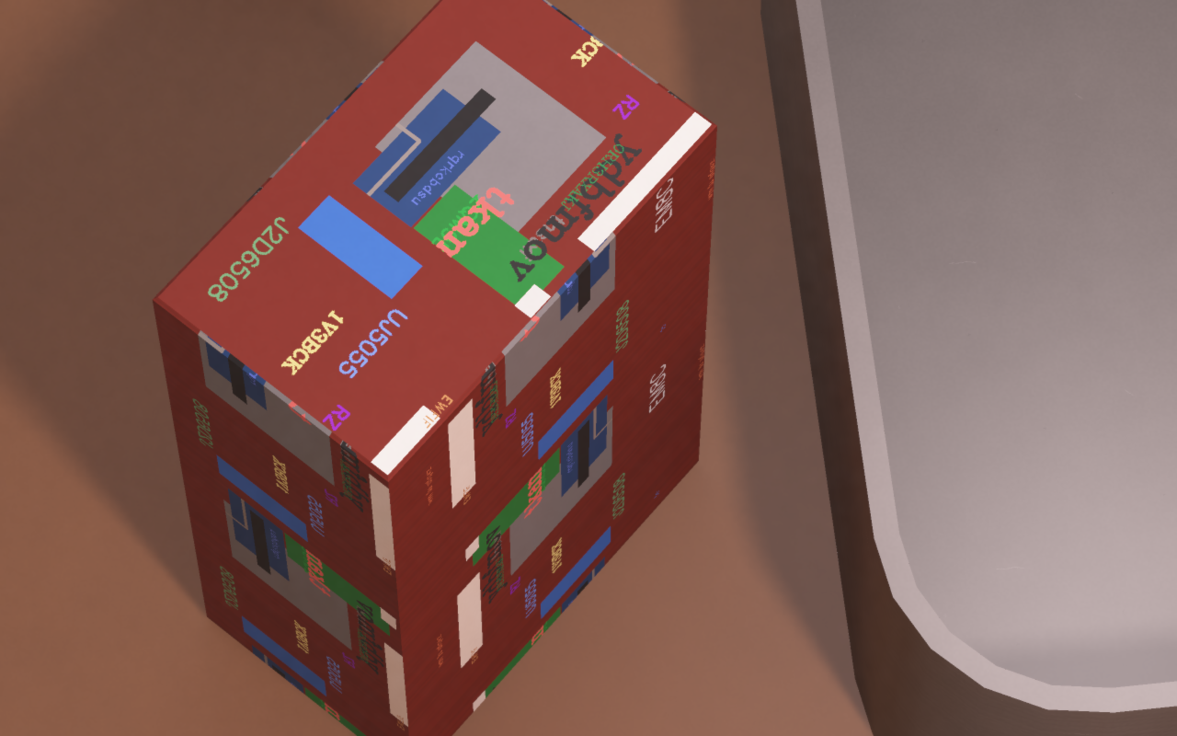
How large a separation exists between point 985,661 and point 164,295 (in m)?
0.185

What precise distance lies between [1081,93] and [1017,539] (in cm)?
11.2

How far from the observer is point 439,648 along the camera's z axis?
1.057 metres

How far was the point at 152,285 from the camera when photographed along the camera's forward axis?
115.3 cm

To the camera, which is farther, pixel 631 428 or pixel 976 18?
pixel 976 18

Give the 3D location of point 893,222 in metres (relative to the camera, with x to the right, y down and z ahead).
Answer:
(0.068, -0.033, 1.157)

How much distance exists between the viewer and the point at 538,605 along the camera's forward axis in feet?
3.606

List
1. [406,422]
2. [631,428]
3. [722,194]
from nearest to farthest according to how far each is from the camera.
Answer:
[406,422]
[631,428]
[722,194]

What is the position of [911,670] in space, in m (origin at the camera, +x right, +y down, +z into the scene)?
(0.066, 0.062, 1.054)

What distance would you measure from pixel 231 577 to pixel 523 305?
5.42 inches

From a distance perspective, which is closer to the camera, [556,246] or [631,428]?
[556,246]

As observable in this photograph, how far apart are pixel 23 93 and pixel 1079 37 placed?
0.241 m

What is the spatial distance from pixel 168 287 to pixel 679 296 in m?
0.119

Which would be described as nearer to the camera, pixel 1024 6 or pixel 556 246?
pixel 556 246

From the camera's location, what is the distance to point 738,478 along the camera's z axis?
1.133 metres

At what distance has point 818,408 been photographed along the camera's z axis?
1.135 meters

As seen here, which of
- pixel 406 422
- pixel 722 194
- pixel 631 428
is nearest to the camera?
pixel 406 422

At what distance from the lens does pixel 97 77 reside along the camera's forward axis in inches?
46.25

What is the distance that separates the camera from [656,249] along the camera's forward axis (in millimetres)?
1007

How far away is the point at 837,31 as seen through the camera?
1177 mm

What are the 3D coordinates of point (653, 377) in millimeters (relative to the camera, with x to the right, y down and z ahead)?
(13, 2, 1062)

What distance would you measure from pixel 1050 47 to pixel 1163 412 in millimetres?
94

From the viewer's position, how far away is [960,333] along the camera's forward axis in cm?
114.5
